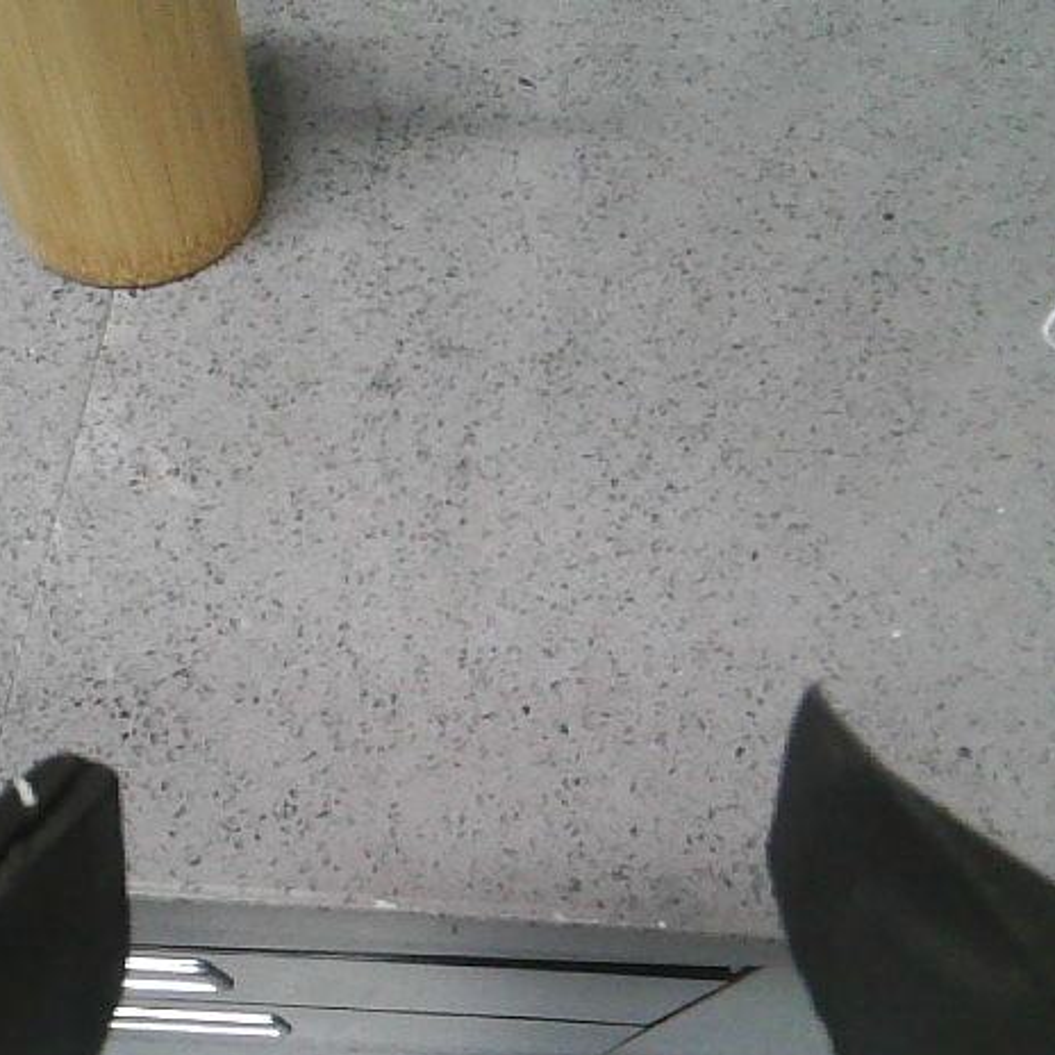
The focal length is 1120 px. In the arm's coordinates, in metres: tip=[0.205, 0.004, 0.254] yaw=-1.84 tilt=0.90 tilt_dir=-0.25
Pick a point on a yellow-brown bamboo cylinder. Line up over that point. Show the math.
Yellow-brown bamboo cylinder: pixel (105, 108)
Where the gripper would land: (470, 1017)
Offset right in the picture ≈ -0.083 m
Offset up in the picture ≈ 0.202 m
Picture right, in the arm's axes = (cos(yaw), sin(yaw)) = (cos(-1.84), sin(-1.84)) = (-0.266, -0.964)
Picture up, in the arm's axes = (-sin(yaw), cos(yaw)) = (0.964, -0.266)
Move = offset right × picture right + offset up × picture up = -0.083 × (-0.266, -0.964) + 0.202 × (0.964, -0.266) = (0.217, 0.026) m
Target = tip + move = (0.205, 0.004) + (0.217, 0.026) = (0.422, 0.030) m
Length of the move = √(0.217² + 0.026²) = 0.219 m
Lined up to begin with (within 0.02 m)? 0.219 ≥ 0.02, so no
